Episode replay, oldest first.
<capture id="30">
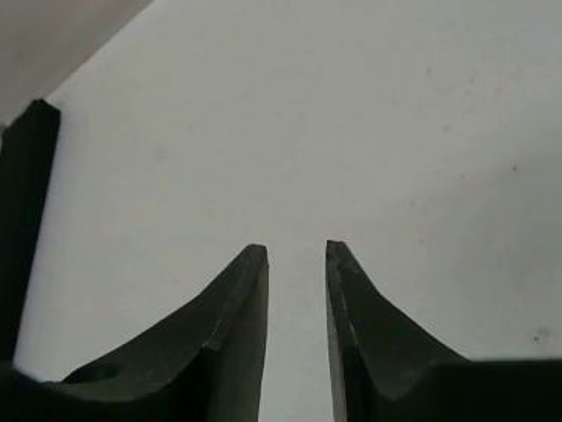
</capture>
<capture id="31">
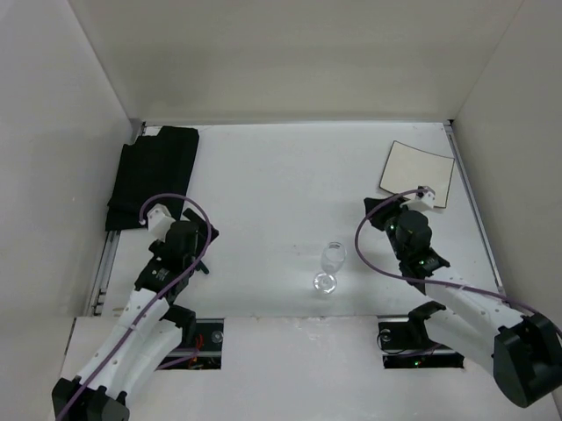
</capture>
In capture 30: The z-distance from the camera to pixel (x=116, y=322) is 50.8 cm.
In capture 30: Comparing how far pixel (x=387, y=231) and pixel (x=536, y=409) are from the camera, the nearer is pixel (x=536, y=409).
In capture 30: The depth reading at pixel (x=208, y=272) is 43.4 cm.
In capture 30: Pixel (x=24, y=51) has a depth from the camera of 75.8 cm.
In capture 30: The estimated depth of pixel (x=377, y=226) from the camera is 33.4 cm.
